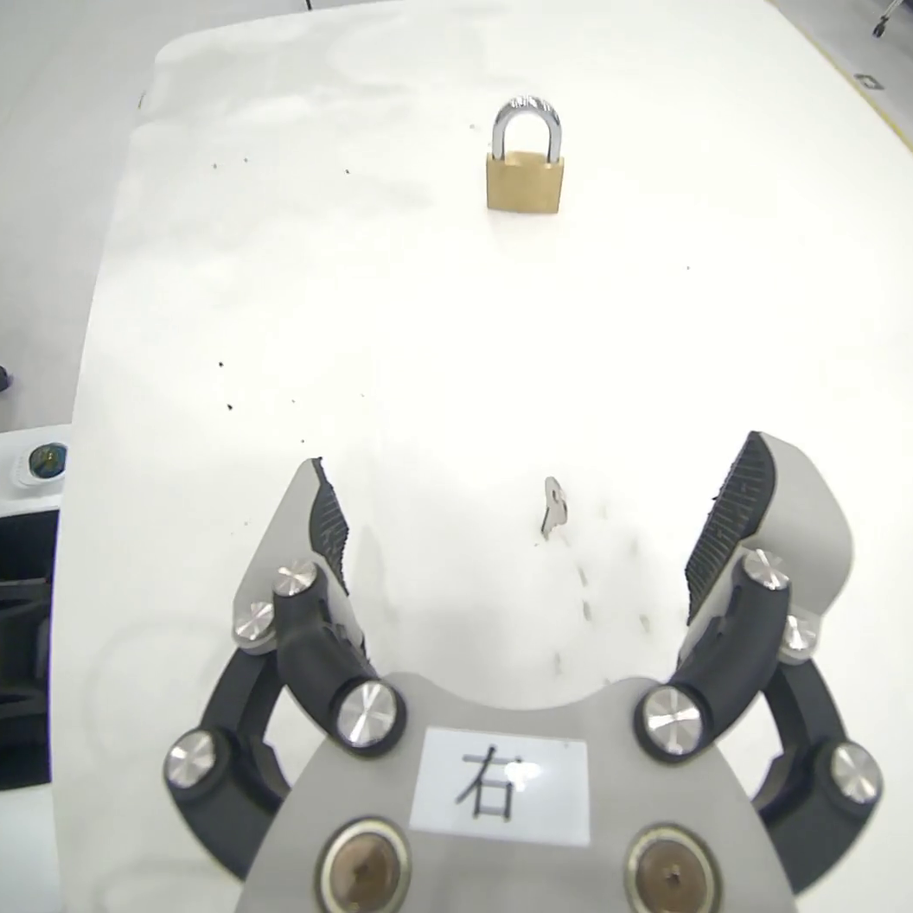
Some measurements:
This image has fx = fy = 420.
Q: For the brass padlock, is its width over 2 centimetres? Reply YES or NO.
A: YES
Q: What distance separates the silver shackle from the camera in centimetres? Use a full sentence.
A: The distance from the camera to the silver shackle is 20.6 centimetres.
Q: I'd like to know the distance between the thin metal key near <556, 514> and the brass padlock near <521, 181>. I need it in centimetres. Use a full sentence.
A: As the crow flies, the thin metal key near <556, 514> to the brass padlock near <521, 181> is 19.3 centimetres.
Q: How far off is the thin metal key from whoever took this picture in centimetres? Use a full sentence.
A: The image puts the thin metal key at a depth of 18.7 centimetres.
